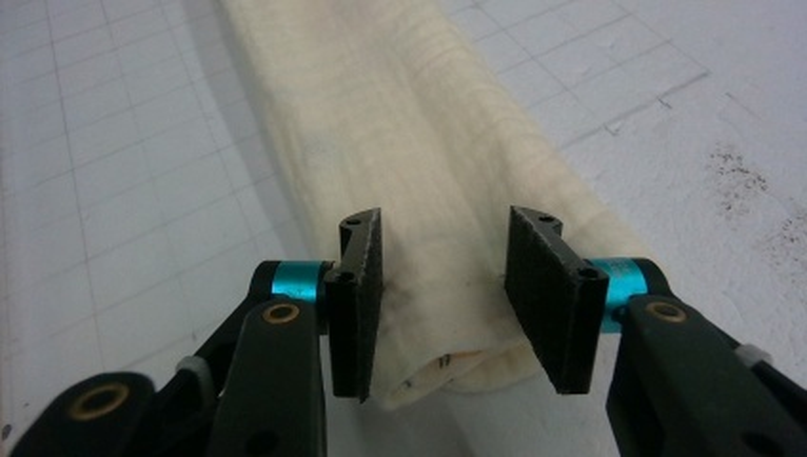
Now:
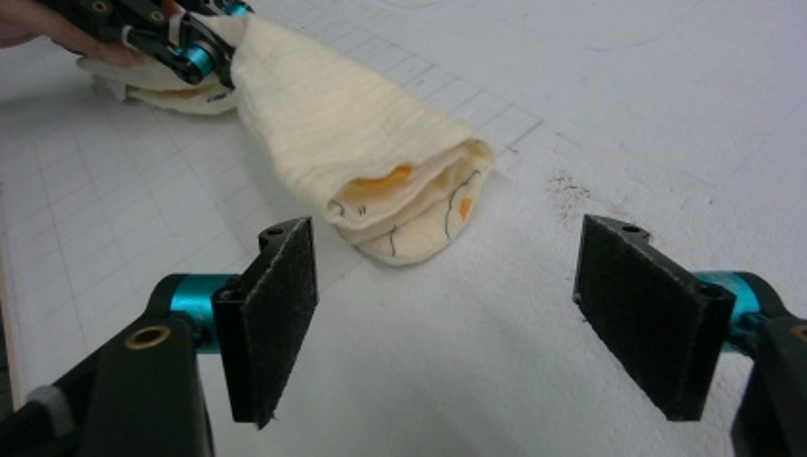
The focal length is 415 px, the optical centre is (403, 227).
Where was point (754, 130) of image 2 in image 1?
out of view
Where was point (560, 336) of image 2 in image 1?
hidden
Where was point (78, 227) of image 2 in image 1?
[85, 77]
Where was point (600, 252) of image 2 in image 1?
on the gripper
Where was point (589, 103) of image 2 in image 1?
[776, 62]
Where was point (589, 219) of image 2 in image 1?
on the gripper
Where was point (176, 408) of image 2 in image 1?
on the gripper
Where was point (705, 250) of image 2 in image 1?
out of view
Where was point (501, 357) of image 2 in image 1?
hidden
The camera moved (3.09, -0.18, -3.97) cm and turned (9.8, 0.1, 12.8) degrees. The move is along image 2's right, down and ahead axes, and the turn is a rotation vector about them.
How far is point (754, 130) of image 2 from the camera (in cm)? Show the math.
In image 1: out of view, so can't triangulate
Depth by eye ≈ 17.1 cm
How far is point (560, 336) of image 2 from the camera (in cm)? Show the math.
In image 1: hidden, so can't triangulate
Depth by eye ≈ 13.5 cm
